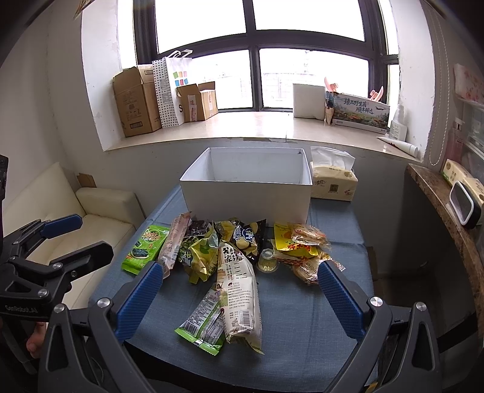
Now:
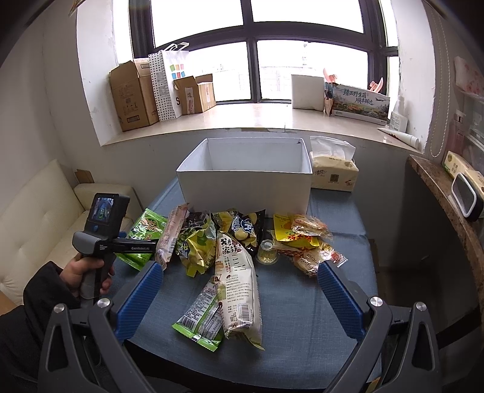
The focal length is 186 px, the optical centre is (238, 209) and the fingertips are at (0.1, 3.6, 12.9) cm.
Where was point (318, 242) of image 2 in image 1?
[317, 251]
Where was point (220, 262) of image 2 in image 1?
[222, 270]
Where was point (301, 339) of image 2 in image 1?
[299, 344]
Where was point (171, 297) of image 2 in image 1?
[174, 303]
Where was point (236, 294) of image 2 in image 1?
[238, 301]
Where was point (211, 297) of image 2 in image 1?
[213, 303]
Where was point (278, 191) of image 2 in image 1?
[278, 201]
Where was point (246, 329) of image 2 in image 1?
[247, 334]
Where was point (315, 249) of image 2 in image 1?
[313, 258]
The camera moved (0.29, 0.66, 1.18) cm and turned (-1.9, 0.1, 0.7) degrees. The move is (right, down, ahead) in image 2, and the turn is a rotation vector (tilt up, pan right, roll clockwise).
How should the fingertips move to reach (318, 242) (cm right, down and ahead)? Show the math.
Same point in image 1: (317, 251)
Lens distortion: small
Corrected for the turn = (317, 251) rotated by (1.9, -0.1, -0.7) degrees = (317, 244)
Shift in y = 244 − 242 = 2 px, too small to triangulate
Depth ≈ 31.0 cm
Right of the camera ≈ 14.4 cm
Down from the camera ≈ 6.0 cm
Offset = (right, down, depth) − fingertips = (14.4, 6.0, 31.0) − (0.1, 3.6, 12.9) = (14.3, 2.4, 18.1) cm
If I closed now, would that point be between the fingertips? no
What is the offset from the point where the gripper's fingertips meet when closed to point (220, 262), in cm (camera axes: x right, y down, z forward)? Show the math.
Same point in image 1: (222, 270)
Lens distortion: small
Corrected for the turn = (222, 270) rotated by (1.9, -0.1, -0.7) degrees = (223, 263)
Shift in x = 223 − 220 = 3 px, too small to triangulate
Depth ≈ 28.1 cm
Right of the camera ≈ -2.8 cm
Down from the camera ≈ 8.3 cm
Offset = (right, down, depth) − fingertips = (-2.8, 8.3, 28.1) − (0.1, 3.6, 12.9) = (-2.9, 4.7, 15.2) cm
If I closed now, would that point be between the fingertips? no
